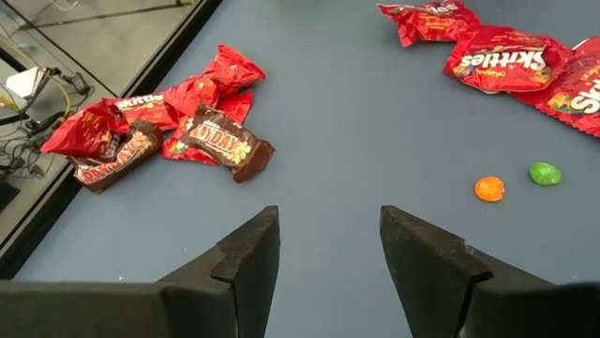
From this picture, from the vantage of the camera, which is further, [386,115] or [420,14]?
[420,14]

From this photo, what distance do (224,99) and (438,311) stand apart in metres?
0.275

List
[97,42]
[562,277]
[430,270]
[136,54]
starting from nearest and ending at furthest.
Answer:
[430,270] < [562,277] < [136,54] < [97,42]

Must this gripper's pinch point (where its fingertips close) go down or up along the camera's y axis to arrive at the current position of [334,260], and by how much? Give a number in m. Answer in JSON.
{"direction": "down", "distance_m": 0.034}

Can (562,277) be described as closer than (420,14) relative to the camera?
Yes

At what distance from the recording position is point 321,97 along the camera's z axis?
0.270m

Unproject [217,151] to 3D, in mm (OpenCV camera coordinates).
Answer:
(-69, -17, 245)

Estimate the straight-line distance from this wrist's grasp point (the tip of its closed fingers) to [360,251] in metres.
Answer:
0.083

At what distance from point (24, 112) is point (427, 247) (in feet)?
9.832

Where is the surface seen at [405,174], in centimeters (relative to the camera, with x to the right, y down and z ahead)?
(6.9, 0.1, 20.4)

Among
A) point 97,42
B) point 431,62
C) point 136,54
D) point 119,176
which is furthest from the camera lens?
point 97,42

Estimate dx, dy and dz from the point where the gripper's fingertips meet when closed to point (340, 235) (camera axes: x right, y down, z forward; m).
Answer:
(0.014, 0.021, 0.083)

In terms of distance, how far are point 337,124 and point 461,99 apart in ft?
0.308

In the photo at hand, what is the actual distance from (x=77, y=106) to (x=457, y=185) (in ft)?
9.082

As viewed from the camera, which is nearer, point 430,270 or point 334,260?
point 430,270

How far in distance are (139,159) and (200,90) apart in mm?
84

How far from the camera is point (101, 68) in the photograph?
251.8 cm

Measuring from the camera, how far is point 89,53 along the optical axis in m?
2.776

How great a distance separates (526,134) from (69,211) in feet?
1.233

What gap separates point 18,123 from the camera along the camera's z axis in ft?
7.183

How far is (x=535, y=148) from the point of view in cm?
18.8

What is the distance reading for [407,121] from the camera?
0.748 feet

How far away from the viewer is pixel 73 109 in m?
2.243

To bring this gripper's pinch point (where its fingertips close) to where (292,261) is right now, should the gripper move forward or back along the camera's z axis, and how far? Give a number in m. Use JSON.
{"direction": "forward", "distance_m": 0.082}

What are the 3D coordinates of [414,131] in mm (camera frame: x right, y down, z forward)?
(82, -29, 221)

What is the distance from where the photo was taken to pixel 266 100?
28.9 centimetres

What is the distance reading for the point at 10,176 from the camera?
1.927 m
